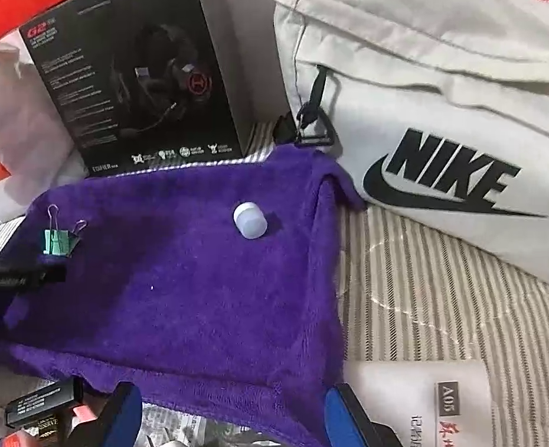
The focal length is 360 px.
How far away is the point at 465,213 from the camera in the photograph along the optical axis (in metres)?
0.238

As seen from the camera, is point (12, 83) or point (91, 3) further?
point (12, 83)

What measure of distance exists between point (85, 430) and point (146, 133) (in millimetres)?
368

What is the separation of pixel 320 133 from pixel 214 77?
134 mm

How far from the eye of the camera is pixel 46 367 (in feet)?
0.652

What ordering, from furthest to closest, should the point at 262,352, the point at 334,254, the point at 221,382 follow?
the point at 334,254 > the point at 262,352 > the point at 221,382

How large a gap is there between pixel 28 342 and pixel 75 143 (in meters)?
0.260

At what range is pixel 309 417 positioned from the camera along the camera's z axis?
155mm

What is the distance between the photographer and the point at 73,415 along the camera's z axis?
20.0 centimetres

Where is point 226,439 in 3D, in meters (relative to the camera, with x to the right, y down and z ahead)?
(-0.026, 0.123, 0.181)

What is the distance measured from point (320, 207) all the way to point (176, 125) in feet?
0.671

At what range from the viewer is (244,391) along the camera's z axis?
16.6 centimetres

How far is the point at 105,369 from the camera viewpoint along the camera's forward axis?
186 millimetres

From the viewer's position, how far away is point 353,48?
0.247 meters

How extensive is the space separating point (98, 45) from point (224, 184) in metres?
0.205

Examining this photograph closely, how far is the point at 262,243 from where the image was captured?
0.290 m

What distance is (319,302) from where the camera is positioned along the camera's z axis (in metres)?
0.205

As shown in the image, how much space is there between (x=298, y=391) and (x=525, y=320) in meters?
0.176

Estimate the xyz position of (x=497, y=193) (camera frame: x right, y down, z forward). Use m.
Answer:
(0.149, -0.027, 0.211)

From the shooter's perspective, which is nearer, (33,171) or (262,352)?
(262,352)

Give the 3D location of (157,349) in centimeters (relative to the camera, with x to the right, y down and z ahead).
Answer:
(-8.0, 8.5, 23.0)

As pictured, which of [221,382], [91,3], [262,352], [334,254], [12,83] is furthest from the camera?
[12,83]

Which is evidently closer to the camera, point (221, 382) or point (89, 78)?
point (221, 382)
